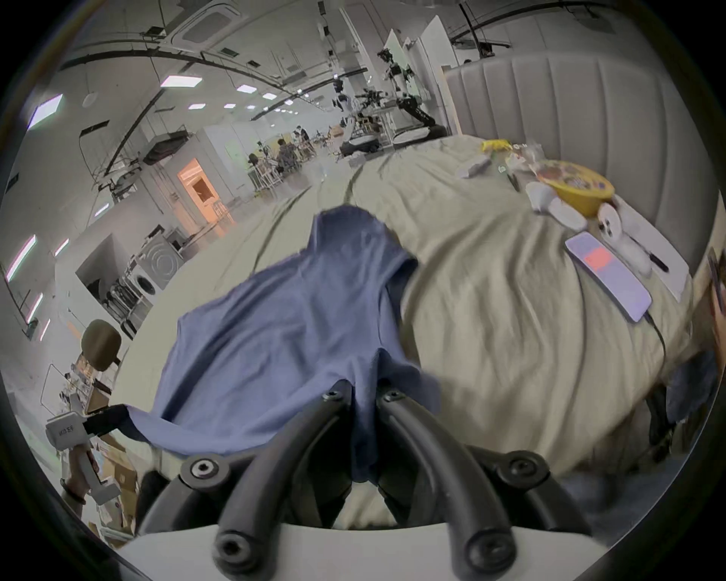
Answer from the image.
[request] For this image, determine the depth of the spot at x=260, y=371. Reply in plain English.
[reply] The depth is 10.9 inches.
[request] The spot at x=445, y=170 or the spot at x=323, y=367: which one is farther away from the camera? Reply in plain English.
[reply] I think the spot at x=445, y=170.
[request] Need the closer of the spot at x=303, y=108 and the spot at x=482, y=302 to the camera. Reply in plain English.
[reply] Should be the spot at x=482, y=302.
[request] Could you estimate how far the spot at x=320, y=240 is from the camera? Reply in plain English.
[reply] Depth: 17.2 inches.
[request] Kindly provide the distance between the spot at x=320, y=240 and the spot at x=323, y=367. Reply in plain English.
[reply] roughly 10.9 inches
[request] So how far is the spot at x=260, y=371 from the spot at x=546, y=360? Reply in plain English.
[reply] Roughly 14.1 inches in a straight line.
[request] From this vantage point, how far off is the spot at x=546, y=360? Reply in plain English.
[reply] I'd say 6.2 inches.
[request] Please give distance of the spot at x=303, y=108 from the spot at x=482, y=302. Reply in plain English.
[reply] Roughly 291.2 inches in a straight line.
